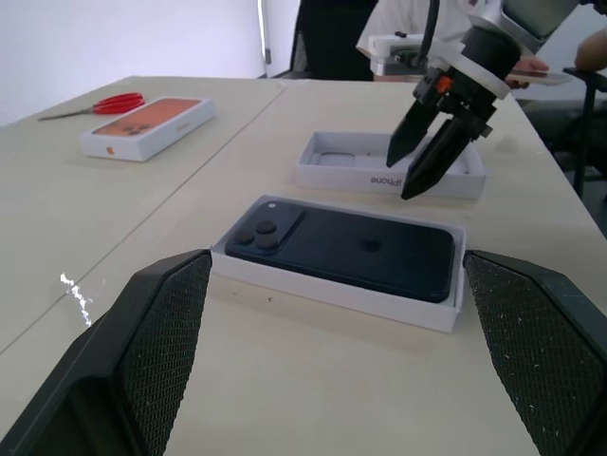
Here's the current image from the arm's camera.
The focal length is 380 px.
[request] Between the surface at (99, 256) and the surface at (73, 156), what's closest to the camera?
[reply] the surface at (99, 256)
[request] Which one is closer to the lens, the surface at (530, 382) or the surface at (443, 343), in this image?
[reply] the surface at (530, 382)
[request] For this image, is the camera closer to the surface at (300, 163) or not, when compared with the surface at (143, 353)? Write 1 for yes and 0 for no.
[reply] 0
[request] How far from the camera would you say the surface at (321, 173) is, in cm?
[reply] approx. 36.7 cm
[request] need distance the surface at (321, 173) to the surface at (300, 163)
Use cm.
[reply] approx. 3.0 cm
